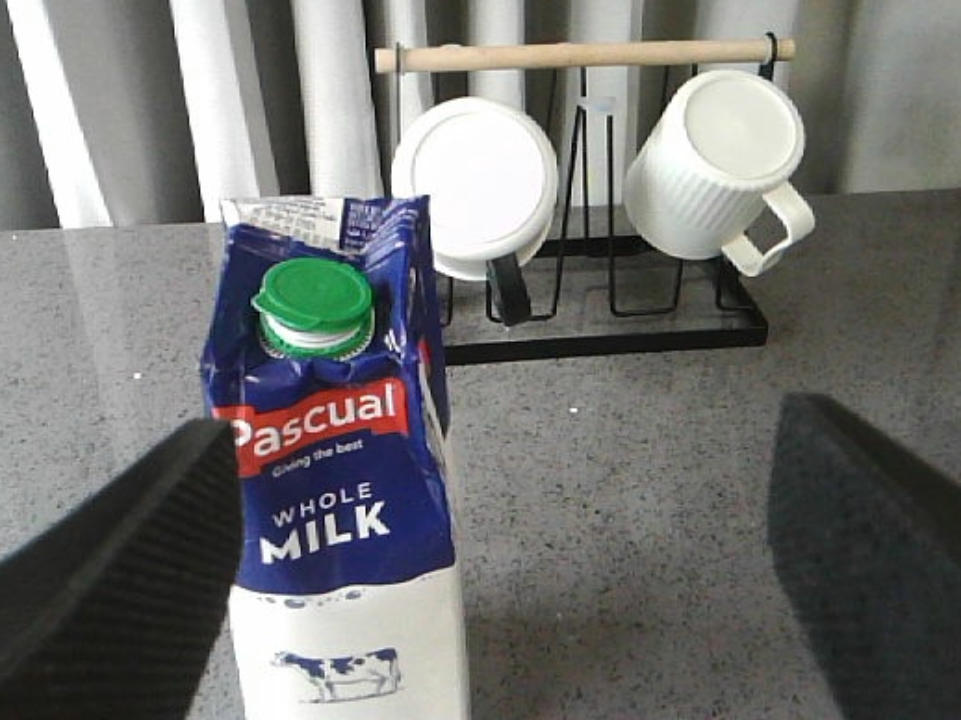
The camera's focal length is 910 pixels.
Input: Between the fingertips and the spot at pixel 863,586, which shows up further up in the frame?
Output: the fingertips
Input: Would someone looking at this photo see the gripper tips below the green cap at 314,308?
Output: yes
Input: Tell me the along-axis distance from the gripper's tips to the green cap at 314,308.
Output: 127 mm
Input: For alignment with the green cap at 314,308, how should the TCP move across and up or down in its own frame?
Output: 55 mm to the left, then 33 mm down
